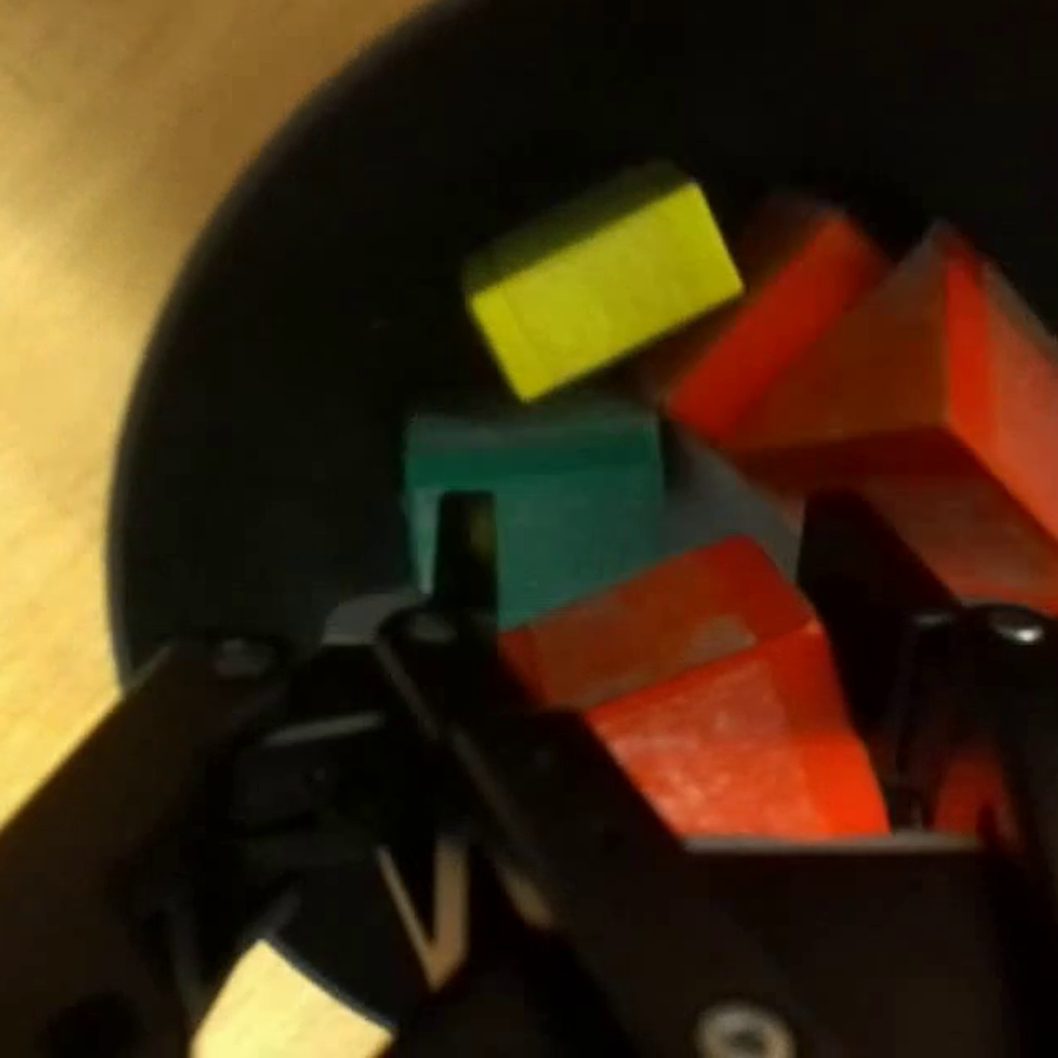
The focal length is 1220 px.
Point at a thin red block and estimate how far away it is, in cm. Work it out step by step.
Position in the image: (810, 256)
Endpoints: (663, 409), (846, 219)
Size in the image = sqrt((846 - 663)**2 + (409 - 219)**2) = 264 px
Actual size ~ 3.8 cm
Distance from the camera = focal length * actual size / size in the image = 1220 * 3.8 / 264 = 17.6 cm
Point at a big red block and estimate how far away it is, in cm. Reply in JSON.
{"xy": [934, 413], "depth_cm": 15.1}
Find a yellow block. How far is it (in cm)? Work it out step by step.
Position in the image: (611, 272)
Endpoints: (485, 336), (712, 219)
Size in the image = sqrt((712 - 485)**2 + (336 - 219)**2) = 255 px
Actual size ~ 3.6 cm
Distance from the camera = focal length * actual size / size in the image = 1220 * 3.6 / 255 = 17.2 cm
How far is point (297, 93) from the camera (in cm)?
19.6
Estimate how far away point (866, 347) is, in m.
0.171
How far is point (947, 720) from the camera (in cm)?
12.9
